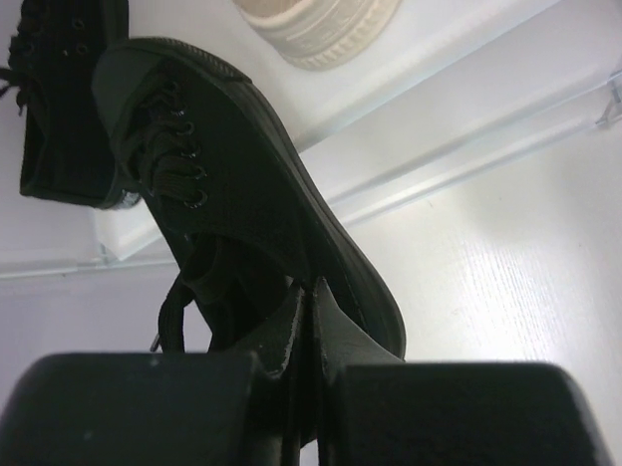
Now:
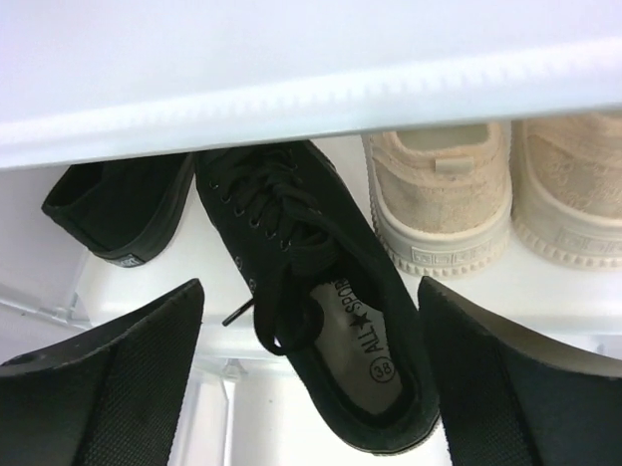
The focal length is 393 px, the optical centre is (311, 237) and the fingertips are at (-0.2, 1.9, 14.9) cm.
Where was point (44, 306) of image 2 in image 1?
[80, 262]
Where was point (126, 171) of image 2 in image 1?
[58, 121]
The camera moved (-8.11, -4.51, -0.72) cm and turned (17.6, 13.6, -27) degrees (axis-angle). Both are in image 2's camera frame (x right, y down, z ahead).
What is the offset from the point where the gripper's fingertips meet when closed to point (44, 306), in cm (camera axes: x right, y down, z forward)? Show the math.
Same point in image 1: (80, 262)
Lens distortion: small
With the camera's turn undone = (80, 262) rotated by (-17.6, -13.6, 27) degrees = (-88, 240)
Shift in x = -88 - 44 = -132 px
Pixels from centre = -88 - 311 = -399 px
Depth = (focal length * move right - pixels from centre * move ahead) / shift = (393 * (-8.11) - (-399) * (-0.72)) / (-132) = (-3187.23 - 287.28) / (-132) = -3474.51 / (-132) = 26.3 cm
Right of the camera ≈ -18.1 cm
Down from the camera ≈ 4.7 cm
Offset = (right, down, depth) - fingertips = (-18.1, 4.7, 26.3) - (-0.2, 1.9, 14.9) = (-17.9, 2.8, 11.4) cm
Between the fingers? no
